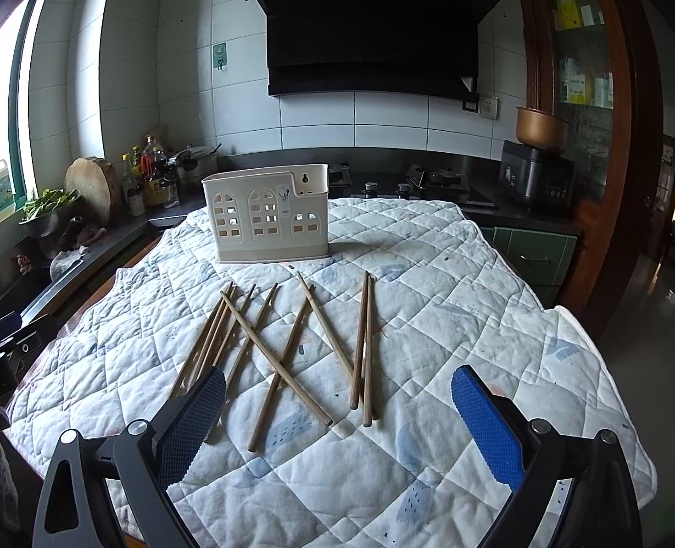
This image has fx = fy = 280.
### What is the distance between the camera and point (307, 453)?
183 mm

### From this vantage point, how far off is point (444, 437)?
189 mm

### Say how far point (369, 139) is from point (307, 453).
1248 mm

